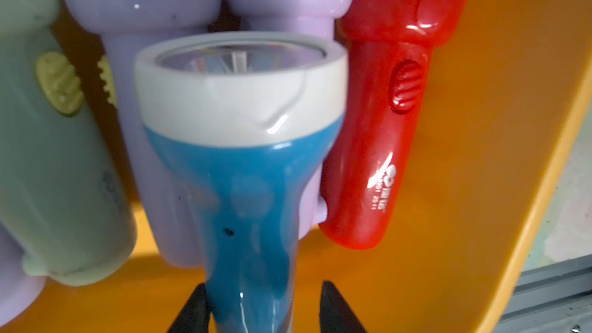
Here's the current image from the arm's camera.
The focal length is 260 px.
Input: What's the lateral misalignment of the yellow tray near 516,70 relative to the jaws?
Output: right: 3.2 inches
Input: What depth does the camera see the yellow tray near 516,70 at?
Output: 3.4 inches
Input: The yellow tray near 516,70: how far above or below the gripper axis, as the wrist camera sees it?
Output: up: 2.7 inches
